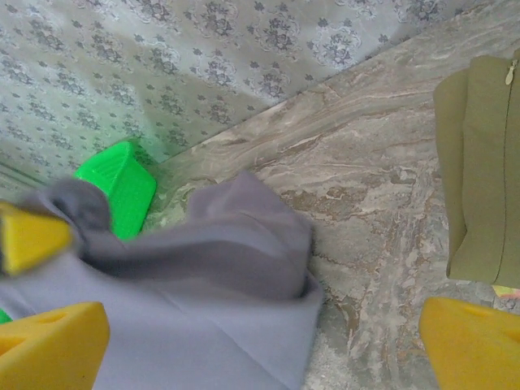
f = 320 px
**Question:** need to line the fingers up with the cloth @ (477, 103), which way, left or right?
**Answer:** right

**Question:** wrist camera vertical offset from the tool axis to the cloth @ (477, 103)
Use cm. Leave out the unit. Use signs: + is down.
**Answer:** -3.3

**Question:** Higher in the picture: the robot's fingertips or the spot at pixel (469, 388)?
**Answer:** the robot's fingertips

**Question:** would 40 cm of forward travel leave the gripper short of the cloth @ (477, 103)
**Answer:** no

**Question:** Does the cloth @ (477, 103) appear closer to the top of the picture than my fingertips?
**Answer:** yes

